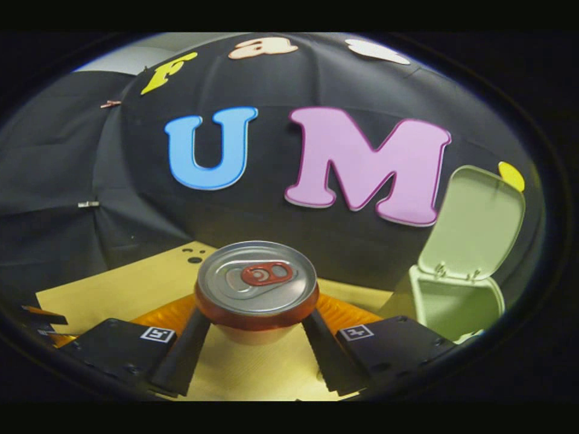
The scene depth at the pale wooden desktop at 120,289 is 17 inches.
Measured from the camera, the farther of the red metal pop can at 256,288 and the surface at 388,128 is the surface at 388,128.
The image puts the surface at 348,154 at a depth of 15 inches.
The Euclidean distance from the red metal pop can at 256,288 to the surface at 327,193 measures 15 inches.
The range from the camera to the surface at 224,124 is 17 inches.
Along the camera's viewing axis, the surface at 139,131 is 18 inches out.
